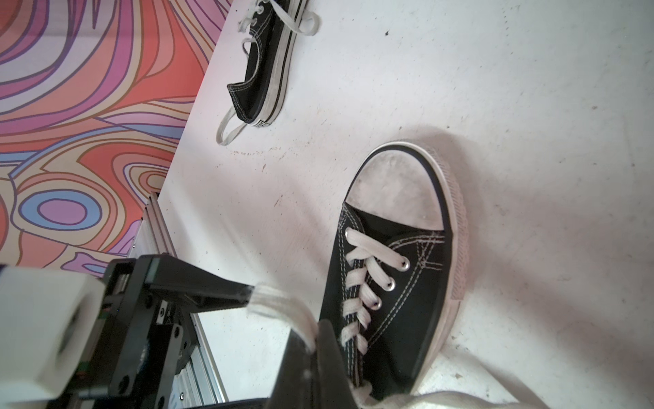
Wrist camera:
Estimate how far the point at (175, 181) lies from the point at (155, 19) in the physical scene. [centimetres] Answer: Looks like 29.5 centimetres.
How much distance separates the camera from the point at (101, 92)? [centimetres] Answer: I'd estimate 44.5 centimetres.
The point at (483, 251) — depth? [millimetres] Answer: Looks like 144 millimetres.
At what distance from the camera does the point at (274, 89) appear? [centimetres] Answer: 28.4 centimetres from the camera.
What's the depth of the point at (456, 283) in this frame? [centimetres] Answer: Estimated at 13.3 centimetres.
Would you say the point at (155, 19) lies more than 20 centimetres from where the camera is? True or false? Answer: True.
